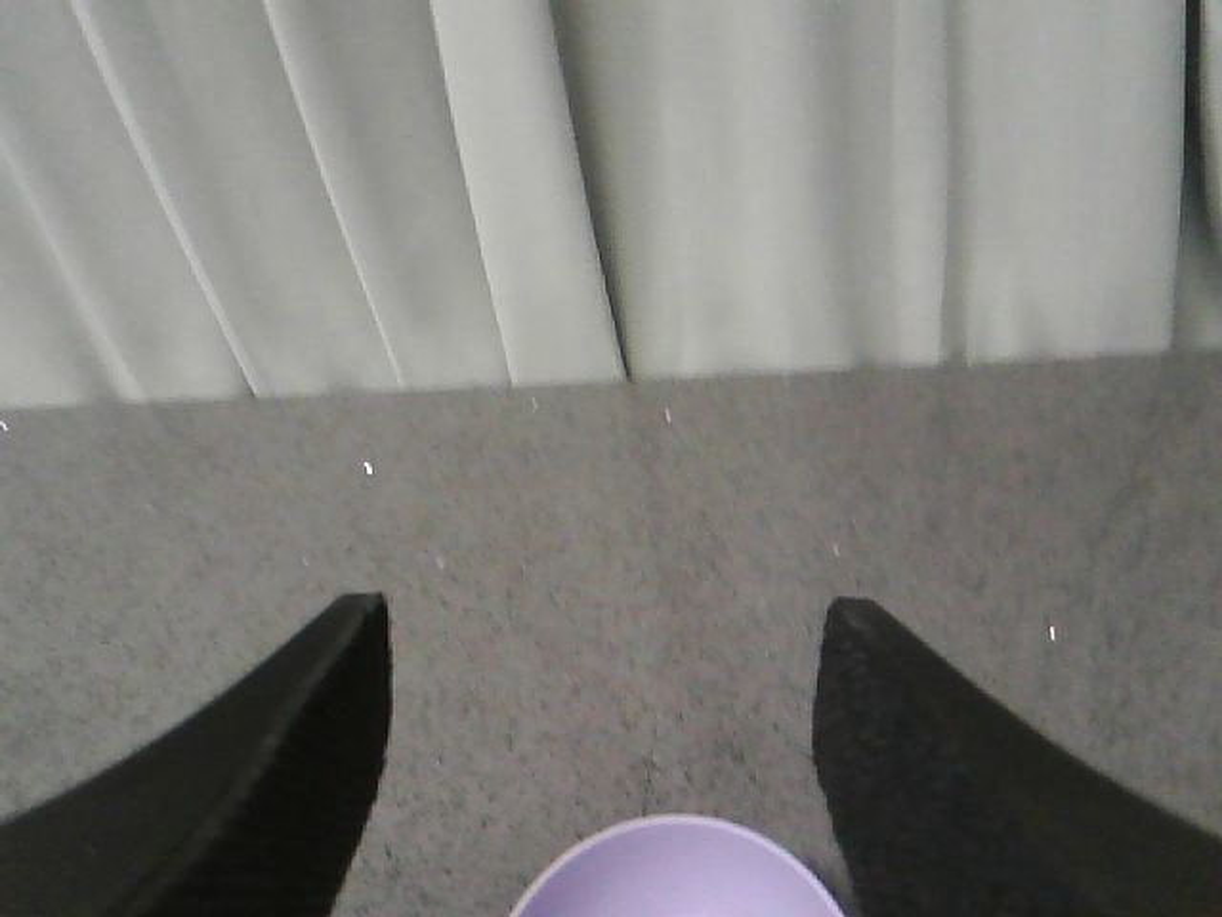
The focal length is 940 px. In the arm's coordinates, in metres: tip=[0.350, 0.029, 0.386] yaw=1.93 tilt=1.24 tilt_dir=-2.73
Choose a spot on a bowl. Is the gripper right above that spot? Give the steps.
Bowl: pixel (671, 870)
Spot straight below the gripper: below the image
Gap right in the image ≈ -0.009 m
Gap up in the image ≈ 0.103 m
Image right, in the arm's axes = (cos(yaw), sin(yaw)) = (cos(1.93), sin(1.93)) = (-0.352, 0.936)
Image up, in the arm's axes = (-sin(yaw), cos(yaw)) = (-0.936, -0.352)
Move = gap right × image right + gap up × image up = -0.009 × (-0.352, 0.936) + 0.103 × (-0.936, -0.352) = (-0.093, -0.045) m
New position = tip + move = (0.350, 0.029) + (-0.093, -0.045) = (0.257, -0.016) m
Distance to move = √((-0.093)² + (-0.045)²) = 0.103 m
Lined up (within 0.02 m)? 0.103 ≥ 0.02, so no
